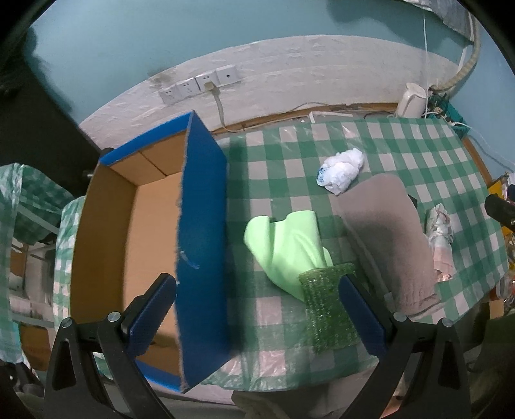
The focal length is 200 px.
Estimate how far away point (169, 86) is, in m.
0.625
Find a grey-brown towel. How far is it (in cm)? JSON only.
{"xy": [386, 231], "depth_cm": 20.1}
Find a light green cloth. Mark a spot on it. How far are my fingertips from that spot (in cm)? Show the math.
Where the fingertips would meet: at (255, 268), depth ≈ 13.1 cm
Light green cloth: at (286, 238), depth ≈ 24.6 cm
Ahead = object depth − fingertip depth = 24.6 − 13.1 = 11.5 cm
Right of the fingertips ≈ 3.8 cm
Down from the fingertips ≈ -0.8 cm
Distance = √(ahead² + right² + down²) = √(11.5² + 3.8² + (-0.8)²) = 12.1 cm
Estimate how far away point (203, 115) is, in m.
0.799
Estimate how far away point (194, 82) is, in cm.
63.6
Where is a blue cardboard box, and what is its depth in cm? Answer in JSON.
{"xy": [200, 231], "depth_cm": 19.2}
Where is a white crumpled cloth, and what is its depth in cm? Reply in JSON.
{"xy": [341, 171], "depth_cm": 25.0}
